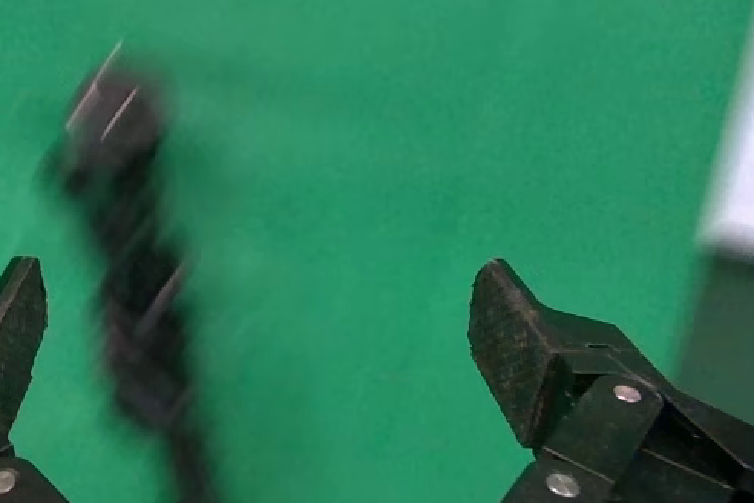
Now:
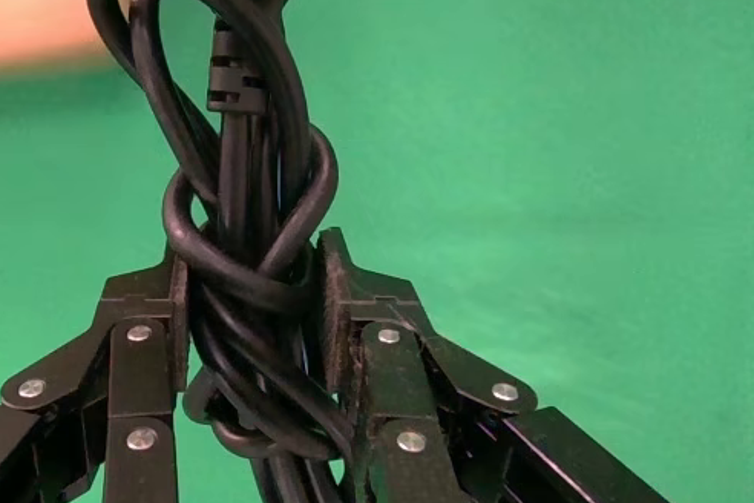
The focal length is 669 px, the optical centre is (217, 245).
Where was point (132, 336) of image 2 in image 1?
on the gripper
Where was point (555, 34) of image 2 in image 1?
out of view
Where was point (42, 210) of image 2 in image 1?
out of view
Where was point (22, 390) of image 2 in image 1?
on the gripper
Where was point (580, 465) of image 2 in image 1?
on the gripper
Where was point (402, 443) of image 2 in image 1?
on the gripper
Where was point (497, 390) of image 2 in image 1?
on the gripper
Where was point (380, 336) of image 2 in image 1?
on the gripper
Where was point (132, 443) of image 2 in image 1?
on the gripper
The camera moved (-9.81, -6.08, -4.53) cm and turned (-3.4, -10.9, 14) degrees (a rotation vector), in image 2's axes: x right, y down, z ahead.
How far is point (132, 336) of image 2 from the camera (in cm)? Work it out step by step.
Match in image 1: it moves with the camera, so can't triangulate
Depth ≈ 11.8 cm
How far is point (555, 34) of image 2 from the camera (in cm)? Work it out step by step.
Match in image 1: out of view, so can't triangulate
Depth ≈ 30.2 cm
